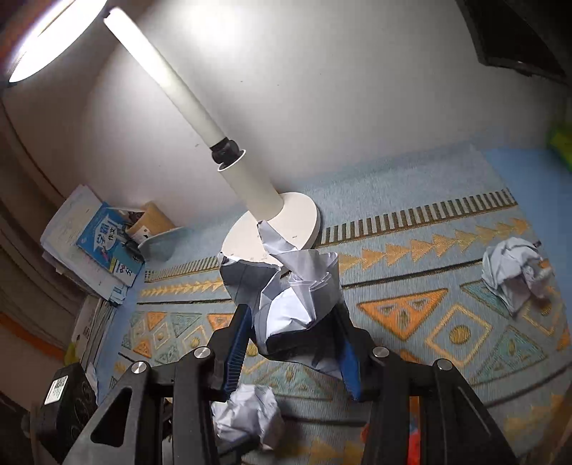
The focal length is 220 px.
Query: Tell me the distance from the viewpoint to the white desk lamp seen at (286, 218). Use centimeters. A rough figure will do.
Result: 30 cm.
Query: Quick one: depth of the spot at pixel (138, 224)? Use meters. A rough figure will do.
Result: 0.38 m.
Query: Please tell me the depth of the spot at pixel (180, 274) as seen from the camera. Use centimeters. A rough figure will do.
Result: 39 cm.
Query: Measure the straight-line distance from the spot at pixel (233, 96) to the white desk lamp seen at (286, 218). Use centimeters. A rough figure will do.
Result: 19 cm.
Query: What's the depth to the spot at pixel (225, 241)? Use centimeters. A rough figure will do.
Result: 34 cm.
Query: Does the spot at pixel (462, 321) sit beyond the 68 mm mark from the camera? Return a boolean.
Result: True
